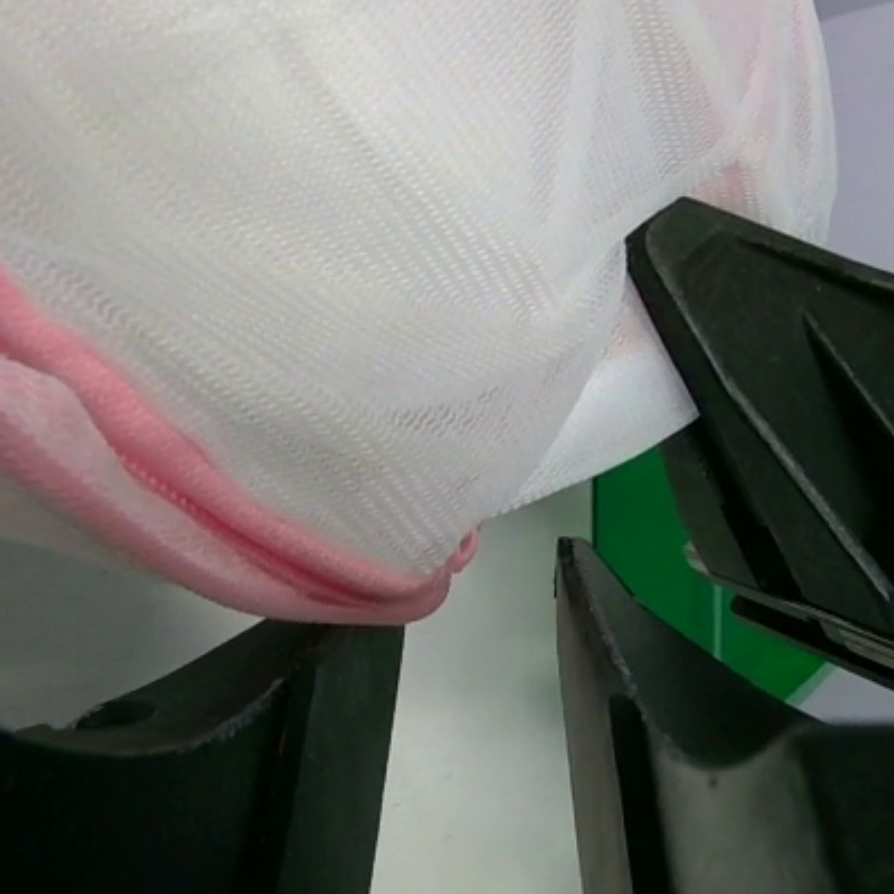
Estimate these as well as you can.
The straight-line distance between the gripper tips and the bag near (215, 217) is 0.078 m.
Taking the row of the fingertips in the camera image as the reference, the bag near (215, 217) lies above it.
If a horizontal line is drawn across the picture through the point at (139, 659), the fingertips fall above it.
